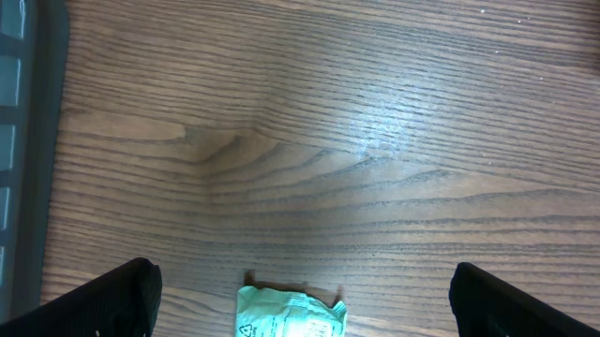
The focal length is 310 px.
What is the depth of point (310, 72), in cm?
20.7
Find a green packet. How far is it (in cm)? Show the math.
Location: (277, 314)
Edges: (237, 311), (346, 311)
Size in the image = 346 - 237 = 109 px
True size ~ 7.7 cm
Distance from the camera = focal length * true size / size in the image = 310 * 7.7 / 109 = 21.9 cm
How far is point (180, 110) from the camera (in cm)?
21.3
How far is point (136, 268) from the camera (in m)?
0.087
